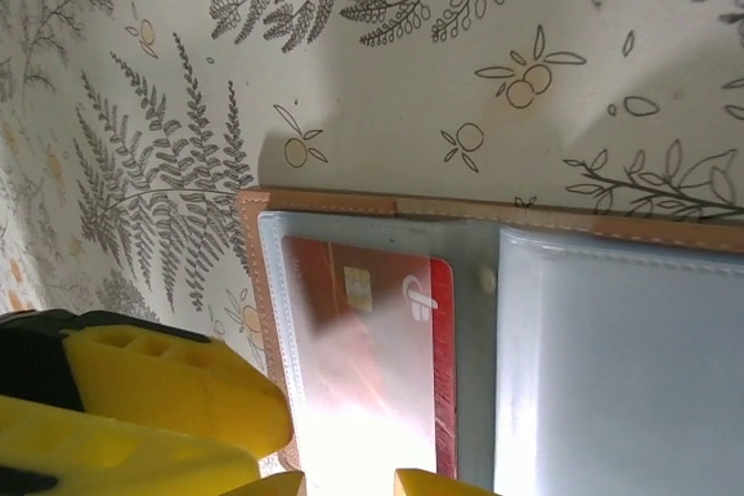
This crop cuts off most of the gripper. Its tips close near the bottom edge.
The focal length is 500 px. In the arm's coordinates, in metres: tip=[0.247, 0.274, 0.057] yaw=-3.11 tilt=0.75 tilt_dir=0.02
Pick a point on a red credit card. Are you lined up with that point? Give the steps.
Red credit card: at (373, 312)
Spot straight below the gripper: (456, 405)
Gap right in the picture ≈ -0.023 m
Gap up in the picture ≈ 0.017 m
Picture right, in the arm's axes = (cos(yaw), sin(yaw)) = (cos(-3.11), sin(-3.11)) = (-1.000, -0.032)
Picture up, in the arm's axes = (-sin(yaw), cos(yaw)) = (0.032, -1.000)
Move = gap right × picture right + gap up × picture up = -0.023 × (-1.000, -0.032) + 0.017 × (0.032, -1.000) = (0.024, -0.016) m
New position = tip + move = (0.247, 0.274) + (0.024, -0.016) = (0.271, 0.258) m
Length of the move = √(0.024² + (-0.016)²) = 0.029 m
Lined up (within 0.02 m)? 0.029 ≥ 0.02, so no
